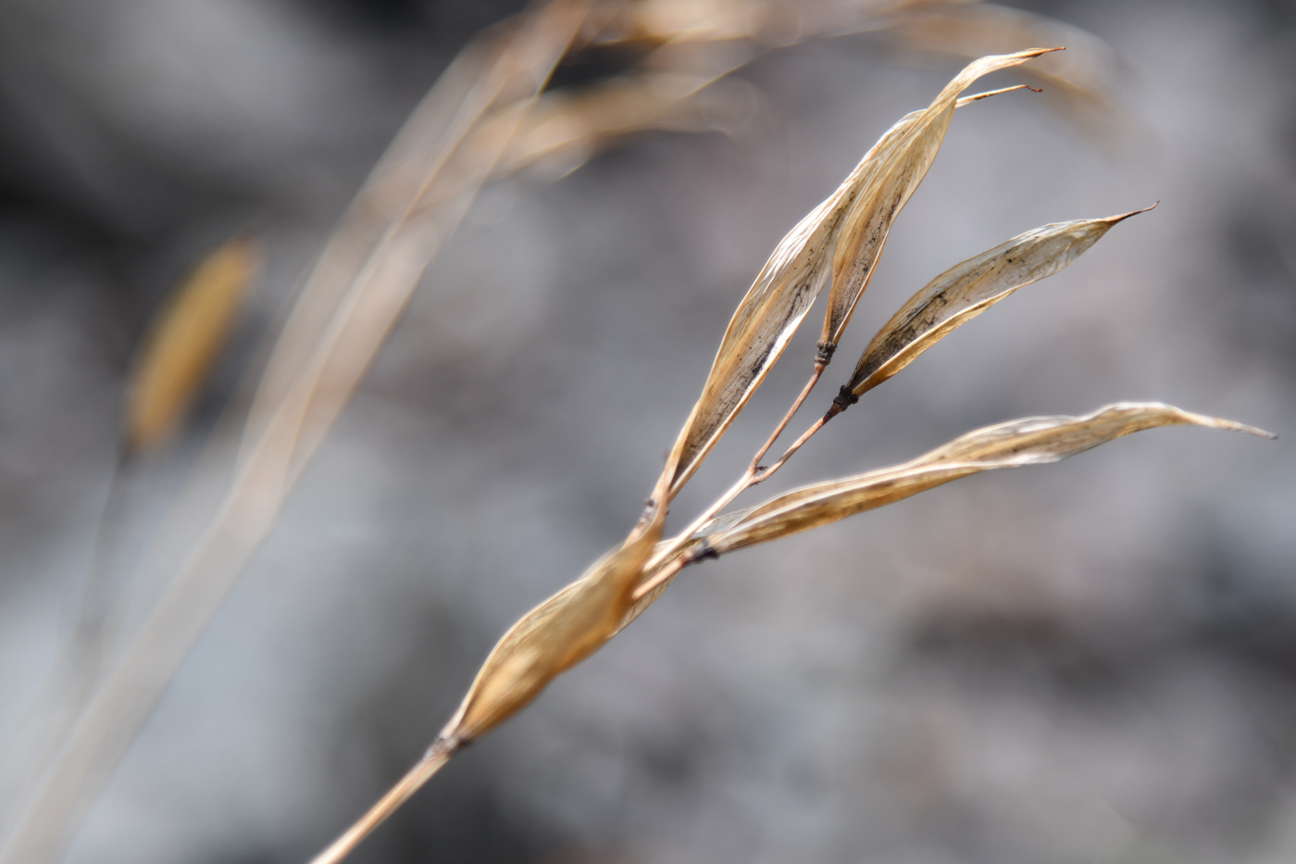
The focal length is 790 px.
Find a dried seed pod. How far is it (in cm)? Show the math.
Pixel: (954, 465)
Edges: (705, 539), (1269, 433)
Span in pixels = sqrt((1269 - 705)^2 + (539 - 433)^2) = 574 px
Real span: about 3.5 cm
Depth = focal length * real span / span in pixels = 790 * 3.5 / 574 = 4.8 cm
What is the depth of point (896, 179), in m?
0.050
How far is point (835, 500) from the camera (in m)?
0.048
